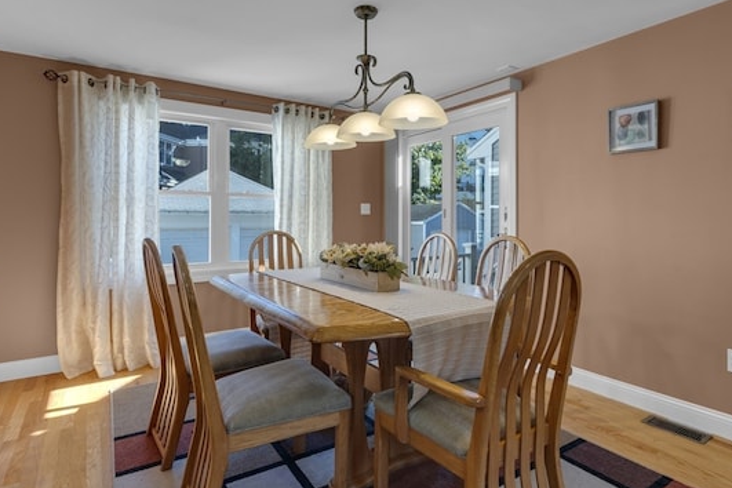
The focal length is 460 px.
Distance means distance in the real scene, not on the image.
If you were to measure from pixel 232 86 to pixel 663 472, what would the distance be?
3.68m

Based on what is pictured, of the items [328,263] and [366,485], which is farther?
[328,263]

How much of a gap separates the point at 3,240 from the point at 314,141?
2181 mm

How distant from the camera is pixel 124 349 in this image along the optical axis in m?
3.26

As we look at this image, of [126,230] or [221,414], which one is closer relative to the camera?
[221,414]

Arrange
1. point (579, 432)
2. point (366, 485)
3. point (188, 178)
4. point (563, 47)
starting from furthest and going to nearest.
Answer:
1. point (188, 178)
2. point (563, 47)
3. point (579, 432)
4. point (366, 485)

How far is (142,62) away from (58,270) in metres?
1.50

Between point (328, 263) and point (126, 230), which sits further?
point (126, 230)

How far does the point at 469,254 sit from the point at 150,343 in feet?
8.26

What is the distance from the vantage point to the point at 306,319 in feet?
5.15

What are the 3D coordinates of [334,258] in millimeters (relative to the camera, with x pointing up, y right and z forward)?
(-73, -159, 2347)

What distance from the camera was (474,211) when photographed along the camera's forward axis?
378cm

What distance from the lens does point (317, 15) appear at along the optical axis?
242 centimetres

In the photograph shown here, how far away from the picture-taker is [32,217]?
3.10 m

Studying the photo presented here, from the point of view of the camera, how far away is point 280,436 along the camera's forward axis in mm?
1581

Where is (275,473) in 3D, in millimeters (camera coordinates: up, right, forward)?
(-958, -379, 1959)

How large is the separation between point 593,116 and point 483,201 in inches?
42.9

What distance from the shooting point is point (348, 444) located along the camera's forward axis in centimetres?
171

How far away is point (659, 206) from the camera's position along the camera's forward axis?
8.26ft

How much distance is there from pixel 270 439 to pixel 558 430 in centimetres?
94

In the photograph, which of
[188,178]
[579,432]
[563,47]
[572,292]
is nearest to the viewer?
[572,292]

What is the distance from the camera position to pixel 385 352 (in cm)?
191

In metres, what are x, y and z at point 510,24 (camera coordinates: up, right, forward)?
(1.21, 0.80, 2.50)
